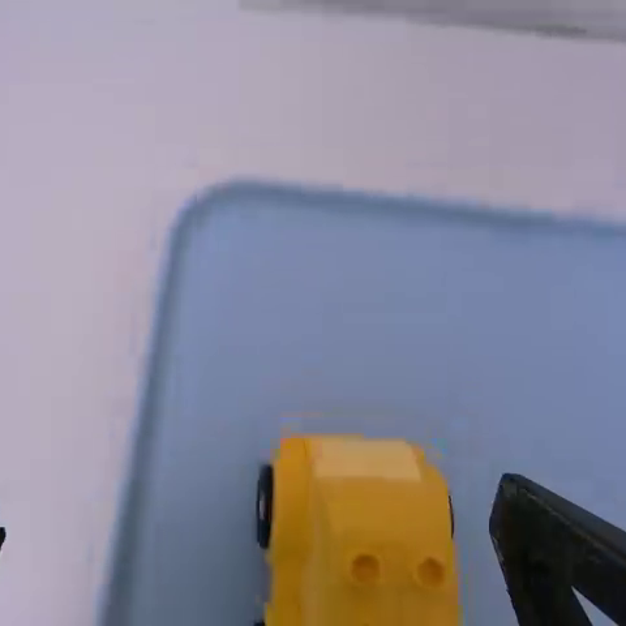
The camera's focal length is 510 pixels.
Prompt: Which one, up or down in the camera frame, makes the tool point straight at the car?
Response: down

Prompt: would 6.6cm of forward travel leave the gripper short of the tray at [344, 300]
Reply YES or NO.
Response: YES

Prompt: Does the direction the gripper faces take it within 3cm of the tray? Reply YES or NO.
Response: NO

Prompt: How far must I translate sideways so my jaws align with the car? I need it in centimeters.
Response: right by 3.3cm

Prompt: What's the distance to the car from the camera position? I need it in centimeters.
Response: about 13.5cm

